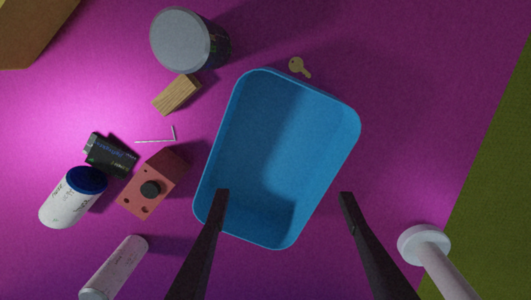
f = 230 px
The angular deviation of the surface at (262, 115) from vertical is 90 degrees.
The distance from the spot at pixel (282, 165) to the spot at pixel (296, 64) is 17.4 cm.
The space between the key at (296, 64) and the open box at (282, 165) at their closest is 0.7 cm.
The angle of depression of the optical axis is 68 degrees.
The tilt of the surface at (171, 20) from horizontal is 0 degrees.
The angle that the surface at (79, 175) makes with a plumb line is 0 degrees.
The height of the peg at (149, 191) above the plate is 1.0 cm.
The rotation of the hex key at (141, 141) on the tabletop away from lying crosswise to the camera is 4 degrees.
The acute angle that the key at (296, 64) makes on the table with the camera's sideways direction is 21 degrees.
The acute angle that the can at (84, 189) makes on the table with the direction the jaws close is 45 degrees.
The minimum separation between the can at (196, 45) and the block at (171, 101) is 1.9 cm.
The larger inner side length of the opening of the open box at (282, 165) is 25.5 cm.
